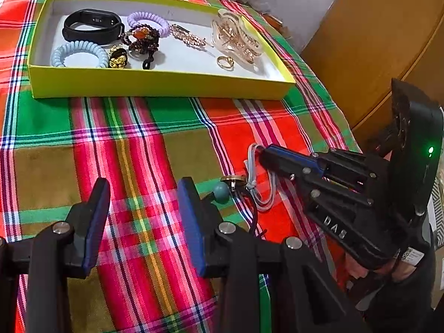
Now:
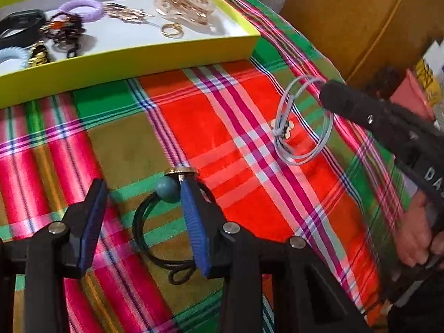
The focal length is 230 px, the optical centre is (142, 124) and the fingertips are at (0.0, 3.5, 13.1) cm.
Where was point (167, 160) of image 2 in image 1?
[221, 170]
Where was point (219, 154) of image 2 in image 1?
[256, 172]
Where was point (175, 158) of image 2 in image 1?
[226, 170]
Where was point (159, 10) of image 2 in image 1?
[215, 41]
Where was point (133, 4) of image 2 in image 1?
[194, 30]
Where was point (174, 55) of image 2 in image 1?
[229, 86]
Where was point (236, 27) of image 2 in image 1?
[275, 71]
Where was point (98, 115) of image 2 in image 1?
[169, 123]
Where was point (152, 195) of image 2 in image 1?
[209, 195]
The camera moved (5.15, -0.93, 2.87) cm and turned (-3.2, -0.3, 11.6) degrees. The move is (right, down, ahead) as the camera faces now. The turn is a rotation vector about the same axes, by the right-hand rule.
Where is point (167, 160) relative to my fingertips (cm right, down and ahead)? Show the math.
Same point in image 1: (221, 170)
Lens distortion: too large to triangulate
Estimated depth ≈ 14.3 cm
Right of the camera = (x − centre x) × depth / focal length = (167 − 142) × 14.3 / 230 = 1.6 cm
Down from the camera = (y − centre y) × depth / focal length = (160 − 124) × 14.3 / 230 = 2.2 cm
Offset = (right, down, depth) − fingertips = (1.6, 2.2, 14.3) − (0.0, 3.5, 13.1) = (1.6, -1.3, 1.2) cm
Would the fingertips close on that exact spot? no
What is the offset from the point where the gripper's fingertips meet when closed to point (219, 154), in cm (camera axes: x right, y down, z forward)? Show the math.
Same point in image 1: (256, 172)
Lens distortion: too large to triangulate
Estimated depth ≈ 15.0 cm
Right of the camera ≈ 5.3 cm
Down from the camera ≈ 2.0 cm
Offset = (right, down, depth) − fingertips = (5.3, 2.0, 15.0) − (0.0, 3.5, 13.1) = (5.3, -1.5, 1.9) cm
Would the fingertips close on that exact spot? no
